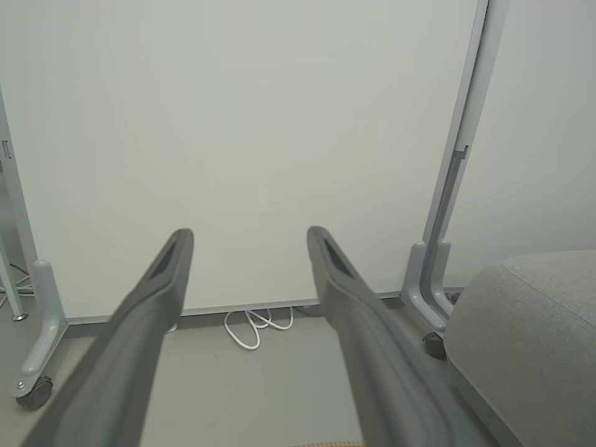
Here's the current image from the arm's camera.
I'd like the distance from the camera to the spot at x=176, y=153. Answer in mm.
About 613 millimeters
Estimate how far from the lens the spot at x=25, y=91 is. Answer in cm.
About 48.9 centimeters
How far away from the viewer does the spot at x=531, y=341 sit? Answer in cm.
About 50.2 centimeters
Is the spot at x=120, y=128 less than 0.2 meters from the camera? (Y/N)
N
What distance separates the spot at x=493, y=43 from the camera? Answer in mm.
About 708 millimeters
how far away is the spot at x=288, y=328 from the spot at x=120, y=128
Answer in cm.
About 66.0 centimeters
